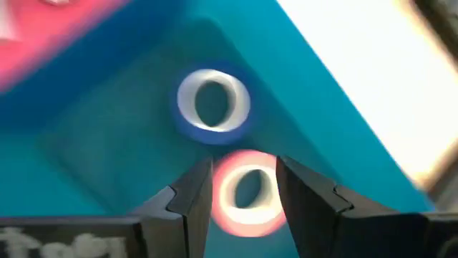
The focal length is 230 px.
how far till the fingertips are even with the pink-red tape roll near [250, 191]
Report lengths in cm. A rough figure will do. roughly 6 centimetres
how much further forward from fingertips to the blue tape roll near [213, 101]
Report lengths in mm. roughly 84 millimetres
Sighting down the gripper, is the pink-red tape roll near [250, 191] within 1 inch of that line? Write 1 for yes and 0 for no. 0
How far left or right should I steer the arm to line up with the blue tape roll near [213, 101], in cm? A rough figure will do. left 2 centimetres
